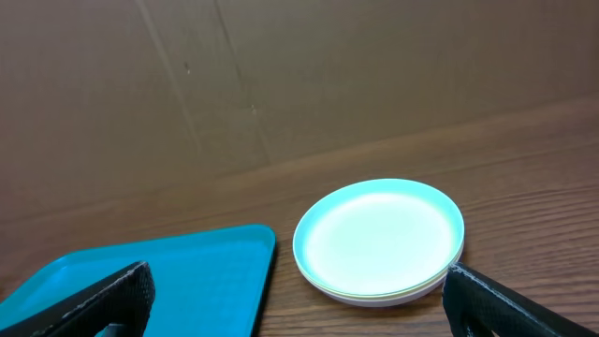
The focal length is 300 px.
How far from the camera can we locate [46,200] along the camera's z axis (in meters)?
0.79

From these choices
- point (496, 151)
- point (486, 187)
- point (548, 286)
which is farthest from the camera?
point (496, 151)

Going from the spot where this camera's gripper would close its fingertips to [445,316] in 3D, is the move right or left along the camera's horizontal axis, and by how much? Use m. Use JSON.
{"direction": "right", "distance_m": 0.127}

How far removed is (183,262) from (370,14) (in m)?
0.49

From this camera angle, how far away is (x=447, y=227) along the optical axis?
1.062 ft

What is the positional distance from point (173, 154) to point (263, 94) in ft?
0.84

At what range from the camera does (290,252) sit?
15.10 inches

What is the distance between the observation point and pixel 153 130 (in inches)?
26.09

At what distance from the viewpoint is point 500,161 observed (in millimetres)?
430

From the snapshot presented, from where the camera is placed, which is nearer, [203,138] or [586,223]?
[586,223]

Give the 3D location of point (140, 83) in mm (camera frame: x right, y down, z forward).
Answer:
(-319, -171, 617)

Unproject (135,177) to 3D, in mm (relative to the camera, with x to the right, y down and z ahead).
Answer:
(-386, 24, 722)

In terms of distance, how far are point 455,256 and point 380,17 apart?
414 mm

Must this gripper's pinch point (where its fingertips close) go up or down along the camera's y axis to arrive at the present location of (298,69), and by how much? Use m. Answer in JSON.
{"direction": "up", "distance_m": 0.219}

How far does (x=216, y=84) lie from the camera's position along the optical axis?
0.60 metres

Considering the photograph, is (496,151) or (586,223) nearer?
(586,223)

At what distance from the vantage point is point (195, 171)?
0.70m

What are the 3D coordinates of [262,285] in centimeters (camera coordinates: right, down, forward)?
(-3.7, 12.9, 33.0)

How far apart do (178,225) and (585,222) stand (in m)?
0.54

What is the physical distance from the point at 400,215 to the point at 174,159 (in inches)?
20.47

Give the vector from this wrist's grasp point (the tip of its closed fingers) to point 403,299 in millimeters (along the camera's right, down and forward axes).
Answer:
(95, 82, 173)

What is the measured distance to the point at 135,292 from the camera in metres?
0.09

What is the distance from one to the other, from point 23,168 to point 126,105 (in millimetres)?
358

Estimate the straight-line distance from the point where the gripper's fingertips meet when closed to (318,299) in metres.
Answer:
0.24

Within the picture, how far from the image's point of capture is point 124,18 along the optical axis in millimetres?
563

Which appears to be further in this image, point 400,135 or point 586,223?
point 400,135

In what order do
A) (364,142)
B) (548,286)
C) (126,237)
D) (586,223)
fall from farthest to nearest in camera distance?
(364,142) → (126,237) → (586,223) → (548,286)
